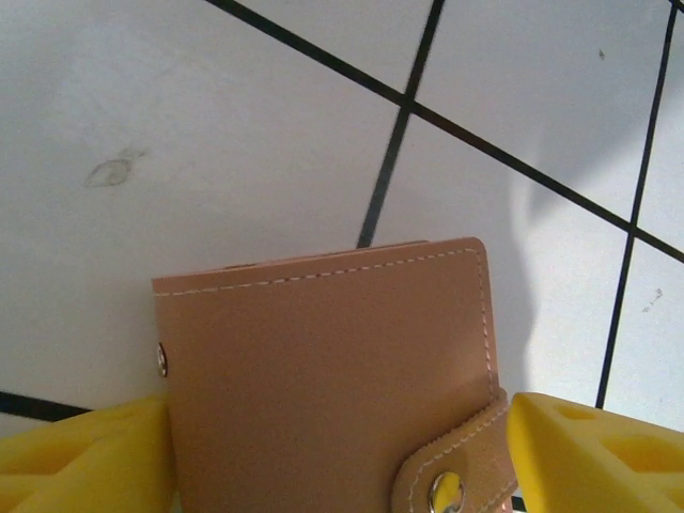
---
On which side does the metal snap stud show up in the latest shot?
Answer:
Right
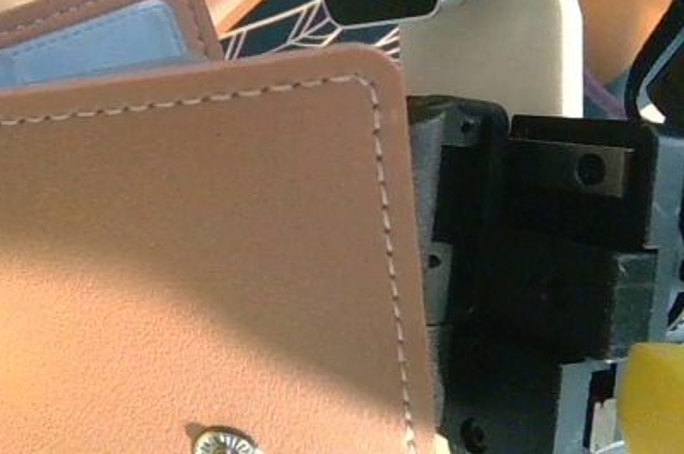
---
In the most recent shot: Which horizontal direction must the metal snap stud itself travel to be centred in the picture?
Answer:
Right
